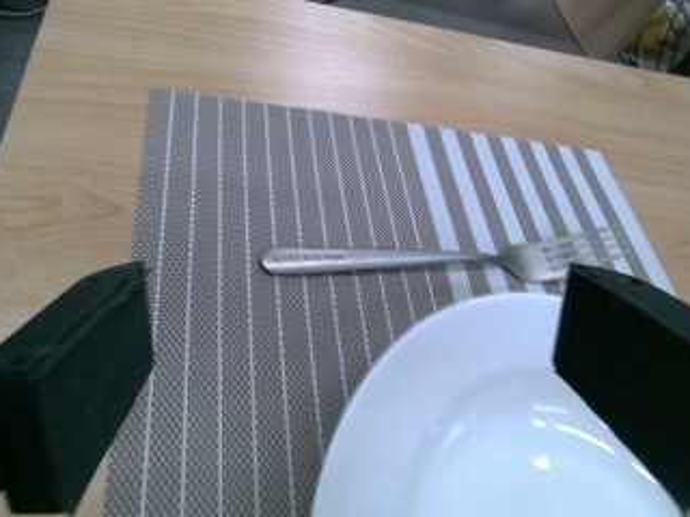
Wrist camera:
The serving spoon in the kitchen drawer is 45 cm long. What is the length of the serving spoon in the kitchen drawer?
45 cm
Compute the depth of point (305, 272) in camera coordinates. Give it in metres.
0.216
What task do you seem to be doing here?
I seem to be setting or clearing a place at a table.
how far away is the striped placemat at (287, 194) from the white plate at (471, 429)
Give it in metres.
0.136
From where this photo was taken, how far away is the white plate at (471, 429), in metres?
0.184
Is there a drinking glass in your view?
No, I don't see a drinking glass.
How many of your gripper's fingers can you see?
I can see two gripper fingers.
